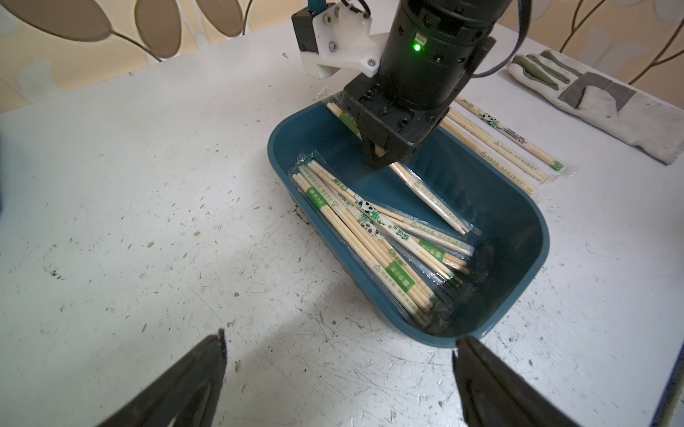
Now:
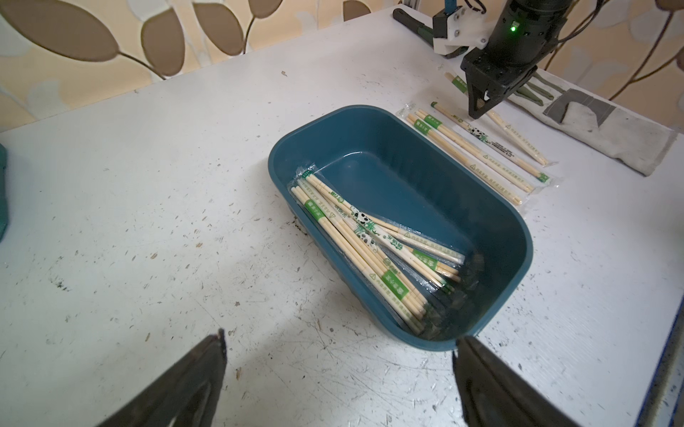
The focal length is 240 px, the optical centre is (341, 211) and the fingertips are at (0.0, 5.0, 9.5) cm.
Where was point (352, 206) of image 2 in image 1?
[356, 194]
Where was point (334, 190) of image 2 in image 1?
[337, 177]
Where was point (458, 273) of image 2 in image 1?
[467, 265]
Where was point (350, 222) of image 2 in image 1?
[354, 211]
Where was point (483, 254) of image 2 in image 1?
[494, 245]
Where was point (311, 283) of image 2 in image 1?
[312, 274]
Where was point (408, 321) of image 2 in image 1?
[414, 314]
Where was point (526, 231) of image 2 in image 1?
[542, 221]
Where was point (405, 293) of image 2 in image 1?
[411, 285]
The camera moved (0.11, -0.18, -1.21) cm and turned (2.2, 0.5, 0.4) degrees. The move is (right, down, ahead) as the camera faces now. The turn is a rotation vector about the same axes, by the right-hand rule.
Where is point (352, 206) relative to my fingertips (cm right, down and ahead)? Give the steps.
In image 1: (356, 194)
Lens distortion: small
With the camera's turn undone = (356, 194) rotated by (-2.2, -0.5, -0.4) degrees = (354, 203)
Parallax in y = 203 - 206 = -3 px, too small to triangulate
Depth by eye ≈ 29.0 cm
Right of the camera = (x - centre x) · depth / focal length = (352 - 341) · 29.0 / 240 = 1.3 cm
Down from the camera = (y - centre y) · depth / focal length = (206 - 211) · 29.0 / 240 = -0.6 cm
Offset = (right, down, depth) - fingertips = (1.3, -0.6, 29.0) - (0.0, 5.0, 9.5) = (1.3, -5.6, 19.5) cm
Between the fingers? no
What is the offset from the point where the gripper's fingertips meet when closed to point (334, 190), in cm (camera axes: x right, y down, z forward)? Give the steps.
In image 1: (337, 177)
Lens distortion: small
With the camera's turn undone = (337, 177) rotated by (-2.2, -0.5, -0.4) degrees = (335, 186)
Parallax in y = 186 - 190 = -4 px, too small to triangulate
Depth by eye ≈ 29.6 cm
Right of the camera ≈ -0.8 cm
Down from the camera ≈ -2.4 cm
Offset = (right, down, depth) - fingertips = (-0.8, -2.4, 29.6) - (0.0, 5.0, 9.5) = (-0.8, -7.4, 20.1) cm
Between the fingers? no
